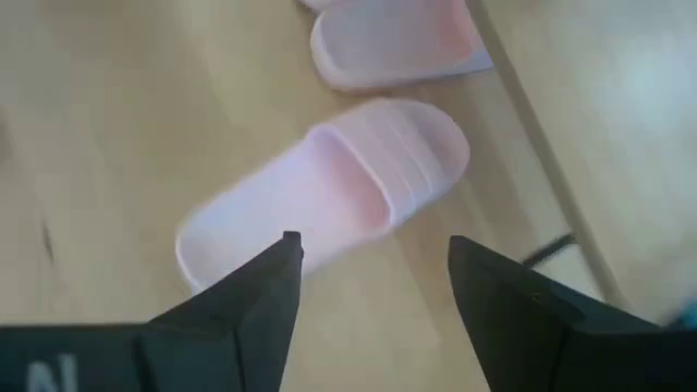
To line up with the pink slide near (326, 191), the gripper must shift left.
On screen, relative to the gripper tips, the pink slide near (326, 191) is higher.
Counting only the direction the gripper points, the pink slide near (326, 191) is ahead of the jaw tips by 6.6 inches.
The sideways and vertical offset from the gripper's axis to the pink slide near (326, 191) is 1.1 inches left and 1.6 inches down.
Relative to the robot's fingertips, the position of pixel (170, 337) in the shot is lower.
